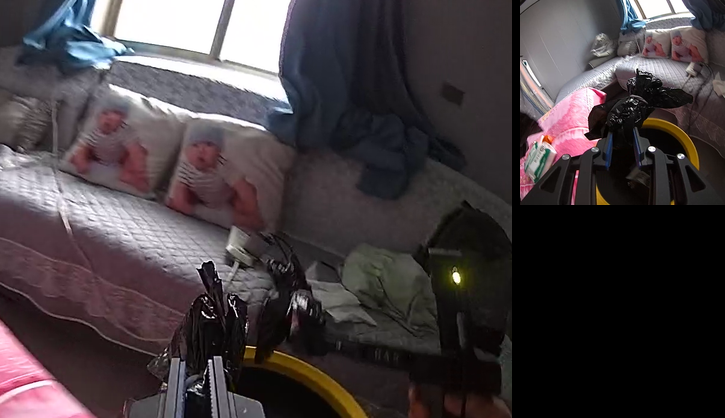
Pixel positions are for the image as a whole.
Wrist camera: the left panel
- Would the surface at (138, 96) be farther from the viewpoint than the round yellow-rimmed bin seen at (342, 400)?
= yes
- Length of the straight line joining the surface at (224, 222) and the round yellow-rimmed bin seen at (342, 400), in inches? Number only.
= 31.6
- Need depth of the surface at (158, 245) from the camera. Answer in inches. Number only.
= 34.7
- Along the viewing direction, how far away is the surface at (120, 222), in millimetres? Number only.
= 938
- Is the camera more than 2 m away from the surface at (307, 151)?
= no
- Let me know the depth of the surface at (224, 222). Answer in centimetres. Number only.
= 117.1
